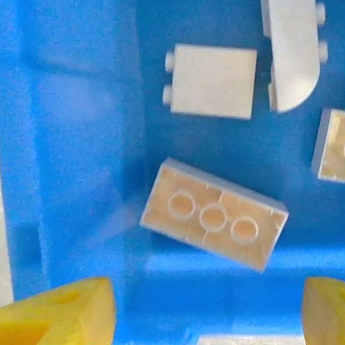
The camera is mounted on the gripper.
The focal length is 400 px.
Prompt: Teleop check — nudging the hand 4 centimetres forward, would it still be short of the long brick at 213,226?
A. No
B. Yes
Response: B.

